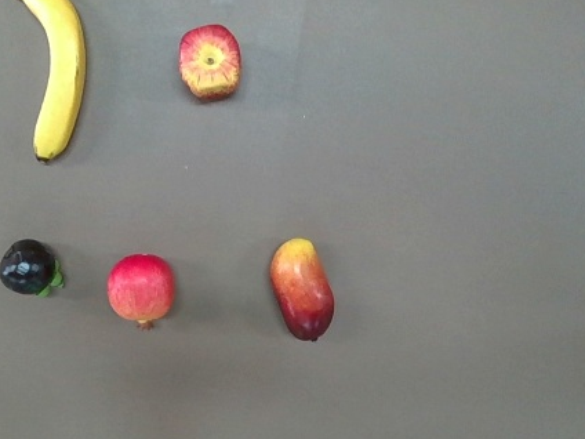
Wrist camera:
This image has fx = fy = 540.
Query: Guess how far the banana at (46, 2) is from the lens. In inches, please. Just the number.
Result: 21.4
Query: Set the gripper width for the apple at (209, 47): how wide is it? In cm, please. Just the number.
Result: 6.1
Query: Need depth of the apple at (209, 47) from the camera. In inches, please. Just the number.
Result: 21.1
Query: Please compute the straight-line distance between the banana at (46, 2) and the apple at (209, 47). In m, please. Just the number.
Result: 0.175
